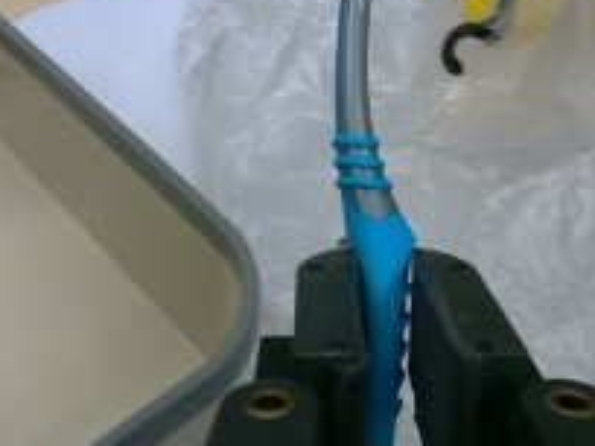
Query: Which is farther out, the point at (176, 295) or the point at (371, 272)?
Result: The point at (176, 295).
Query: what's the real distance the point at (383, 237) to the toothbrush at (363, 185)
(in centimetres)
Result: 0.8 centimeters.
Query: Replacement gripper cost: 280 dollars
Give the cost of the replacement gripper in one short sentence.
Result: The replacement gripper costs 280 dollars.
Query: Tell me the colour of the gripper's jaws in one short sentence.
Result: The gripper's jaws are black.
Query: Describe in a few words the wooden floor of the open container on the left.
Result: It's not wooden; it's plain cream.
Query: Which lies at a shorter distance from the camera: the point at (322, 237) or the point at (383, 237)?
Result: The point at (383, 237).
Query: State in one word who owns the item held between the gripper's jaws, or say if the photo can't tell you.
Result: Unknown
